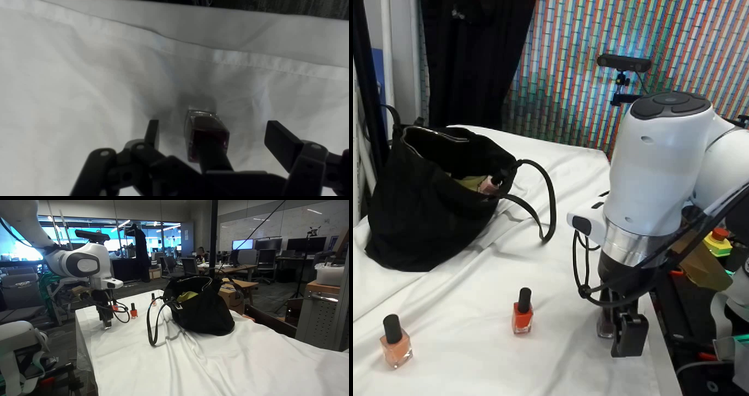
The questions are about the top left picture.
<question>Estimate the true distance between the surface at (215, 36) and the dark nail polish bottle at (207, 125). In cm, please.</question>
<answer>7.3 cm</answer>
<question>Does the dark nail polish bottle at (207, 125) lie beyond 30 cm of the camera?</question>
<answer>no</answer>
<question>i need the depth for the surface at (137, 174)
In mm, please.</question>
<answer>115 mm</answer>
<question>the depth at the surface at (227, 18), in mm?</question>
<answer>159 mm</answer>
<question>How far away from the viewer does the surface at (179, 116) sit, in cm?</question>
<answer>17.9 cm</answer>
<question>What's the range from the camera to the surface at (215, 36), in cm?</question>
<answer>16.3 cm</answer>
